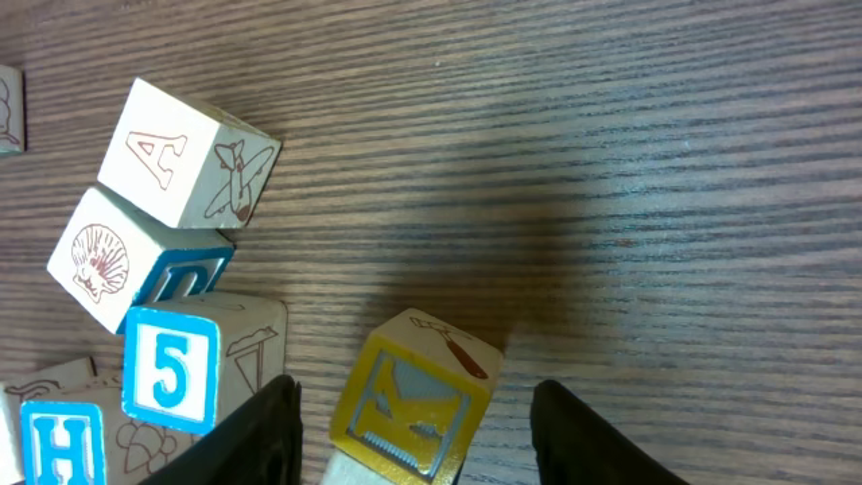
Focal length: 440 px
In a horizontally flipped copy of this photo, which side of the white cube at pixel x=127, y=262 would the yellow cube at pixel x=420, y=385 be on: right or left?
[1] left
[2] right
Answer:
1
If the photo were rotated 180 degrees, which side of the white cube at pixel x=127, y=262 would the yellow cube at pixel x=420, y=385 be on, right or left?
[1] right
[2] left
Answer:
2
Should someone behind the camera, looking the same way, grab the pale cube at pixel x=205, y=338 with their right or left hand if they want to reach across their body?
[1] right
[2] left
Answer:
1
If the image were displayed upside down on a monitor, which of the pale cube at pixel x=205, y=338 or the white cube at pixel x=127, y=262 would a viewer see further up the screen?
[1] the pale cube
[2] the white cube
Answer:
1
